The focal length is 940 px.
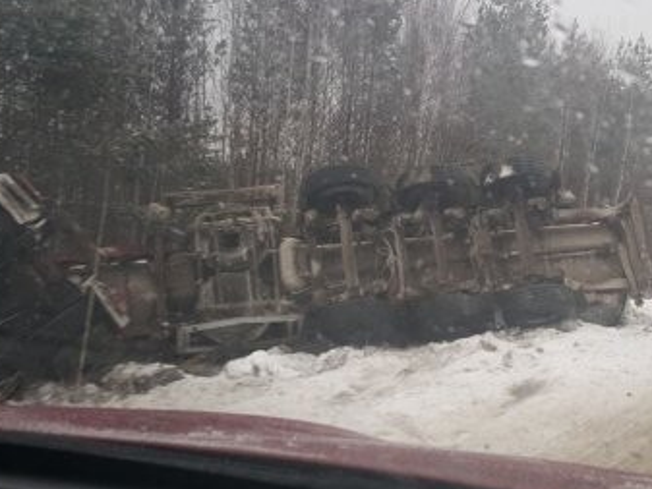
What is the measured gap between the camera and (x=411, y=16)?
26.3 m

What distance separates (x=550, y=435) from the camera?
7.19 meters

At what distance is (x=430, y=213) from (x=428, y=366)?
2.66m

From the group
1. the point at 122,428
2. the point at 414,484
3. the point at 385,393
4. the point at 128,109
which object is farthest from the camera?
the point at 128,109

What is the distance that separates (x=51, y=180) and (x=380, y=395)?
1134 centimetres

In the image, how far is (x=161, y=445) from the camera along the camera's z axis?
300cm

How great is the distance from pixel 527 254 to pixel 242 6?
14395 millimetres

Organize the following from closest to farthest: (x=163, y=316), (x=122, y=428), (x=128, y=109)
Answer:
(x=122, y=428) < (x=163, y=316) < (x=128, y=109)

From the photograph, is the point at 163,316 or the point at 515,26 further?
the point at 515,26

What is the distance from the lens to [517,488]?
244 cm

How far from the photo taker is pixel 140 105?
20.0 m

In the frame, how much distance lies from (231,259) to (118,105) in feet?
28.4

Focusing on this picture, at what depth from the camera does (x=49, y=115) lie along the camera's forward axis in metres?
18.3

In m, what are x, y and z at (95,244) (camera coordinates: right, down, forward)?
(-2.83, 0.00, 12.02)

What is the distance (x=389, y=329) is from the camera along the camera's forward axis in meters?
11.5

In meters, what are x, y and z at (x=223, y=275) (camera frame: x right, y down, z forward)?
(-1.22, 0.37, 11.53)

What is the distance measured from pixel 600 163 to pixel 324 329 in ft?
75.7

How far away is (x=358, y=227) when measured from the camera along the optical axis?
40.8 feet

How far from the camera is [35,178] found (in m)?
18.4

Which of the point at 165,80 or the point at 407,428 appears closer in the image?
the point at 407,428

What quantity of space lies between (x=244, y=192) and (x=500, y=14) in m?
16.4

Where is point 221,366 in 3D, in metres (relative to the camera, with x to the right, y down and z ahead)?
(-1.15, 1.36, 10.72)

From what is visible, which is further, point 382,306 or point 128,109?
point 128,109
